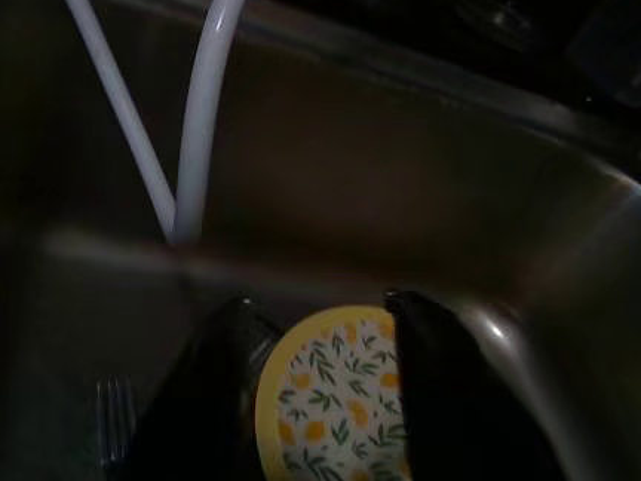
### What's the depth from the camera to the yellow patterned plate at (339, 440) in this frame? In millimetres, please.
380 mm, roughly.

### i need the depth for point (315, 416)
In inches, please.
It's 15.1 in away.

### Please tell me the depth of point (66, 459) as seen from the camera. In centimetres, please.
Point (66, 459) sits about 31.8 cm away.

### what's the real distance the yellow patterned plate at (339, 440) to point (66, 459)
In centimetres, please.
Estimated: 16.1 cm.

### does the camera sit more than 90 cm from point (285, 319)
no

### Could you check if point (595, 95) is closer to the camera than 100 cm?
yes

